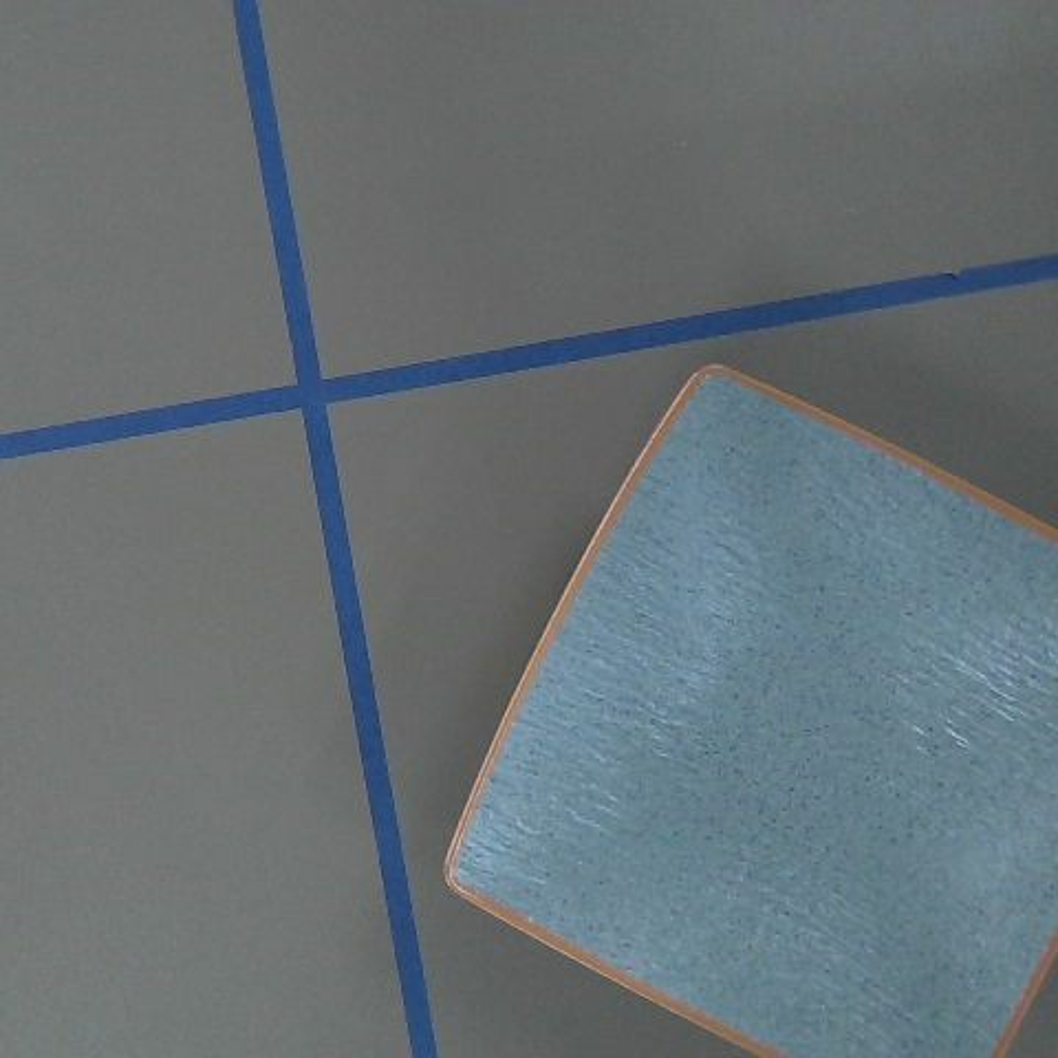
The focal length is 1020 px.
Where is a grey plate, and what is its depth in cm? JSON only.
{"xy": [812, 728], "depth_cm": 37.1}
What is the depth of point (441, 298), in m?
0.42
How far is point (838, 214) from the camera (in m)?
0.43
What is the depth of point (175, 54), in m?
0.42
